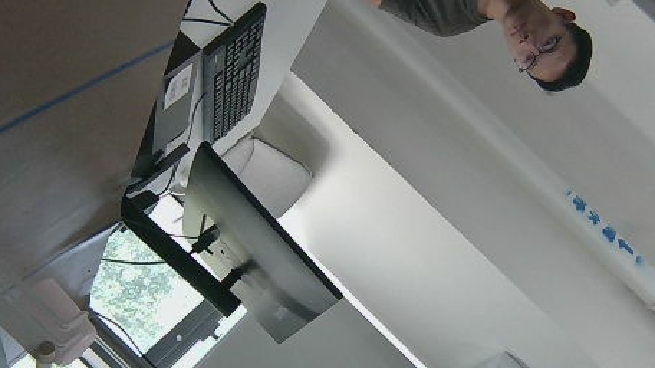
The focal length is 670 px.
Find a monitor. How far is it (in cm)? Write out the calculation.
Pixel: (250, 252)
Edges: (189, 184), (309, 319)
Size in the image = √((309 - 189)² + (319 - 184)²) = 181 px
True size ≈ 30.7 cm
Distance from the camera = focal length × true size / size in the image = 670 × 30.7 / 181 = 113.6 cm
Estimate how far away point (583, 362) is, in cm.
238.6
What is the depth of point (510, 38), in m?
1.82
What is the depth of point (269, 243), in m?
1.04
